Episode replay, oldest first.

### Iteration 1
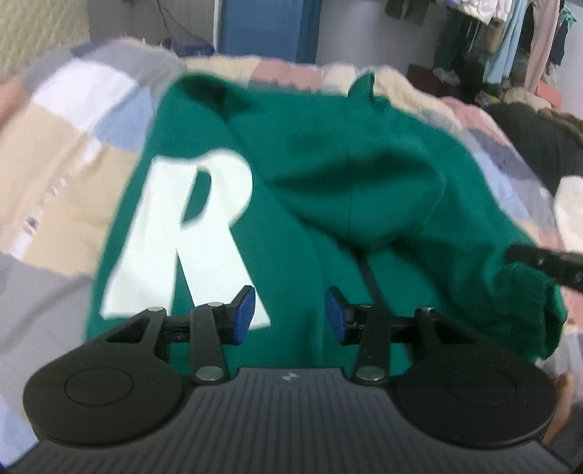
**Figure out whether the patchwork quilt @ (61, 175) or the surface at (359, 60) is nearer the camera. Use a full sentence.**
Looking at the surface at (359, 60) and the patchwork quilt @ (61, 175), what sits nearer the lens is the patchwork quilt @ (61, 175).

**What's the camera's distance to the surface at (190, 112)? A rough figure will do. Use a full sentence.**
The scene depth at the surface at (190, 112) is 343 mm.


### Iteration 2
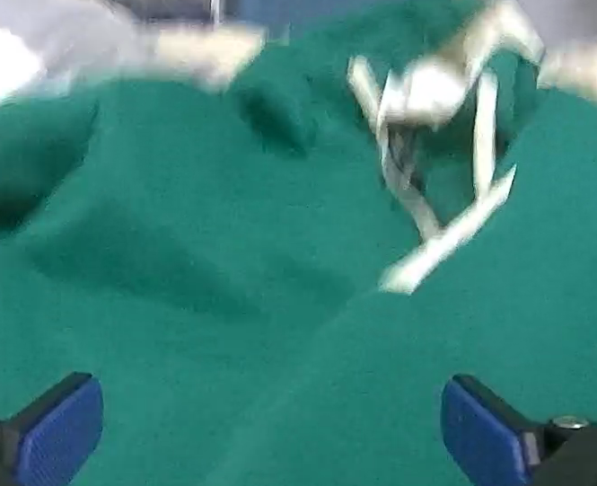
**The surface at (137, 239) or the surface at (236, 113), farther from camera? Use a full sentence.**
Measured from the camera, the farther of the surface at (137, 239) and the surface at (236, 113) is the surface at (236, 113).

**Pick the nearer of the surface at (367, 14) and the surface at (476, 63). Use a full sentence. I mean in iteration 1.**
Looking at the surface at (367, 14) and the surface at (476, 63), the camera sits closer to the surface at (476, 63).

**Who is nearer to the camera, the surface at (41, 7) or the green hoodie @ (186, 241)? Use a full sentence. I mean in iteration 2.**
Of the surface at (41, 7) and the green hoodie @ (186, 241), the one in front from the camera's view is the green hoodie @ (186, 241).

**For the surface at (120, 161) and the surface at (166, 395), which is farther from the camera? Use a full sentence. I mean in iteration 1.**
Between the surface at (120, 161) and the surface at (166, 395), the more distant from the lens is the surface at (120, 161).

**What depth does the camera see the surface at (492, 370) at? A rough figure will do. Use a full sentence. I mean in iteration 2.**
Measured from the camera, the surface at (492, 370) is 283 mm away.

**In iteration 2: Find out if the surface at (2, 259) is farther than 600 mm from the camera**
no

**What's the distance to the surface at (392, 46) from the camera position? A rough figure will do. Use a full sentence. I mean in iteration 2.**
From where the picture was taken, the surface at (392, 46) is about 674 mm away.

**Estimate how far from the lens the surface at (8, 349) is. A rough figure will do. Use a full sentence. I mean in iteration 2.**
The distance from the camera to the surface at (8, 349) comes out to 272 mm.

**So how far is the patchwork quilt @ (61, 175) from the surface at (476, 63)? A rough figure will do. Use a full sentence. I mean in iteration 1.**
The 3D distance between the patchwork quilt @ (61, 175) and the surface at (476, 63) comes to 2194 mm.

